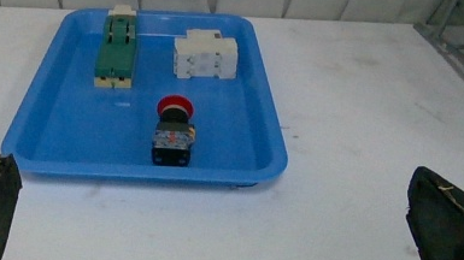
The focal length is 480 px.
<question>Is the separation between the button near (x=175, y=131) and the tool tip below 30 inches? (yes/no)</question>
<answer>yes</answer>
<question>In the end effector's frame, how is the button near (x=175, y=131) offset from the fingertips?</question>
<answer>0.2 inches to the right, 8.7 inches down, 11.4 inches forward</answer>
